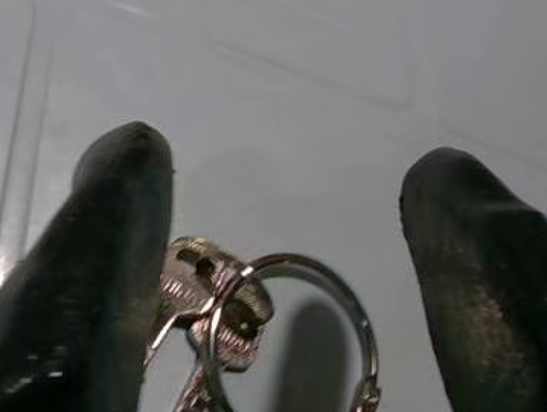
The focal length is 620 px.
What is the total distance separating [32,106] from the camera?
0.433 ft

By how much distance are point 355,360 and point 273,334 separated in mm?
20

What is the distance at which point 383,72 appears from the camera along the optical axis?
185mm

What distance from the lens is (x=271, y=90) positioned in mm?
162

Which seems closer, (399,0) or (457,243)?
(457,243)

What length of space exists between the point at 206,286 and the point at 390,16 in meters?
0.119

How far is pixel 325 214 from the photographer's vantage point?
15.0cm

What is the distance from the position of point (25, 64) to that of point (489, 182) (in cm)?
10.3

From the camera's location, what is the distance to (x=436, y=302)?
0.091 meters

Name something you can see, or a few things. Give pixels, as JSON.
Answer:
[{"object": "metal ring", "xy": [244, 354]}]

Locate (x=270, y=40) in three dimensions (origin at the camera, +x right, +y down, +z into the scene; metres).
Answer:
(-0.001, -0.047, 0.171)

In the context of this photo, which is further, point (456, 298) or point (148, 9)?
point (148, 9)

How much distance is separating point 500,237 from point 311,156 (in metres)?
0.087

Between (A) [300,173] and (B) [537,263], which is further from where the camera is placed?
(A) [300,173]

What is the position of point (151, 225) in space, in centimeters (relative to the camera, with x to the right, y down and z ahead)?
(-1.7, 0.2, 8.6)

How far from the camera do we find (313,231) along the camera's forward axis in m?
0.146

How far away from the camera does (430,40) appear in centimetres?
20.1

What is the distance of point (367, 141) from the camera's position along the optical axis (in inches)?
6.66
